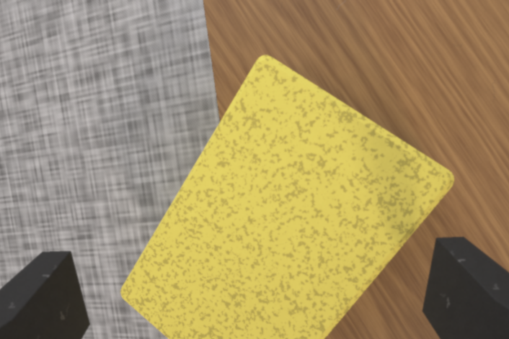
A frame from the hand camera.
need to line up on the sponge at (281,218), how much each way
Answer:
Right by 0.9 cm / up by 0.4 cm
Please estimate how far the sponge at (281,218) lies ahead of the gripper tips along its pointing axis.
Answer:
2.6 cm
